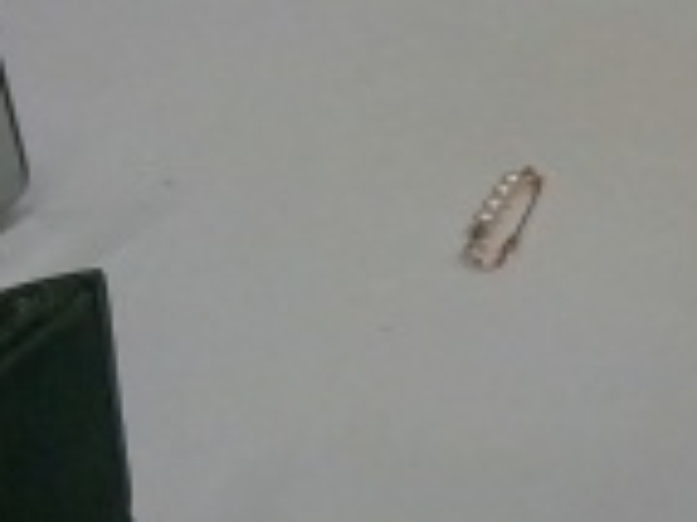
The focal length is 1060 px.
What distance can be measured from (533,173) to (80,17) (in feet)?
0.500

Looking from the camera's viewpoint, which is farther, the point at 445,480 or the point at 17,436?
the point at 445,480

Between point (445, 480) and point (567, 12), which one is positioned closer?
point (445, 480)

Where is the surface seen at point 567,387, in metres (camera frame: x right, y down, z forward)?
(0.043, 0.025, 0.204)

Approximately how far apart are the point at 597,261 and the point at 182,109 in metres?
0.120

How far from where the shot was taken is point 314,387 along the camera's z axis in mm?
208

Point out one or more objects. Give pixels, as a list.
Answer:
- small gold-coloured ring [499,217]

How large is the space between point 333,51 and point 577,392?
148 mm

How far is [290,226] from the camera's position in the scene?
0.814ft

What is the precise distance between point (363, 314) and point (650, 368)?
0.061 m

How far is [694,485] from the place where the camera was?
18.3 centimetres

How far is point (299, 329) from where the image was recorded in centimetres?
22.2

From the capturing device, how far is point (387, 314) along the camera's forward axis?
22.4cm

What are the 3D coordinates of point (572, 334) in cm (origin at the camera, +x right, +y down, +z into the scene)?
(4.7, 1.5, 21.5)

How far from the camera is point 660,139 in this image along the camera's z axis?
27.1 centimetres

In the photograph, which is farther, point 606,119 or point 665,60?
point 665,60

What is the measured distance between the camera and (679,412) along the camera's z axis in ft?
0.645

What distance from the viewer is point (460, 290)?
228mm
